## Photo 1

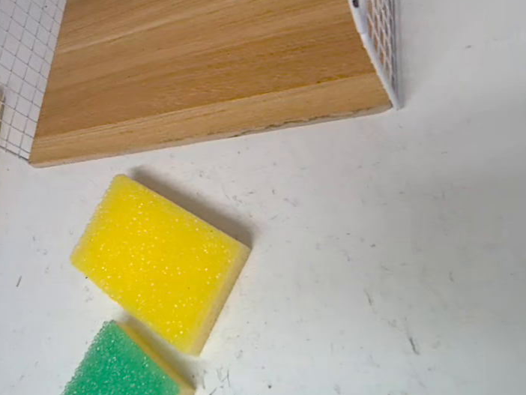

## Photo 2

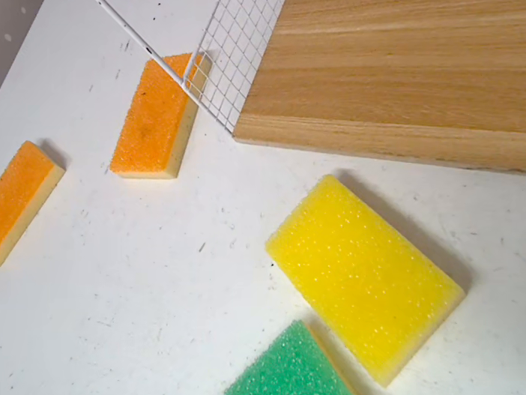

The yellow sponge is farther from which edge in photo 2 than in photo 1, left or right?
Left
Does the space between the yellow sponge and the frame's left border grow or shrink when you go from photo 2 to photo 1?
Shrink
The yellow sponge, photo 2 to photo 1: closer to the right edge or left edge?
Left edge
